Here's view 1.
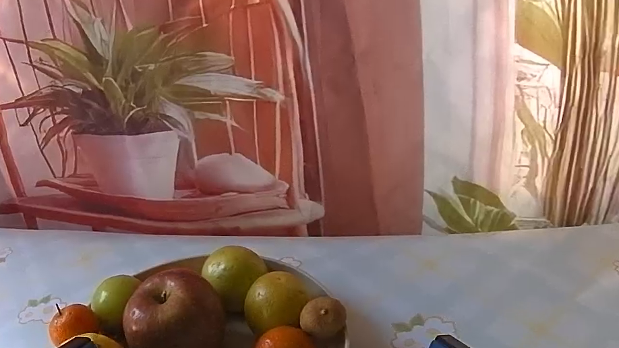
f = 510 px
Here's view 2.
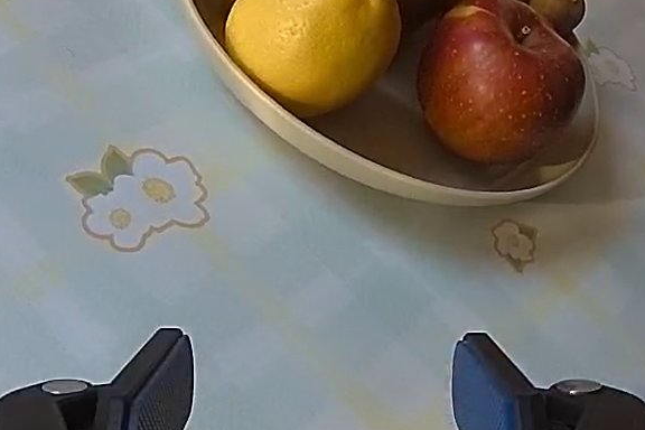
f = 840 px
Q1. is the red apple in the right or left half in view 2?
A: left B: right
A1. B

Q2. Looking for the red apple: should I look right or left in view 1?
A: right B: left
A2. B

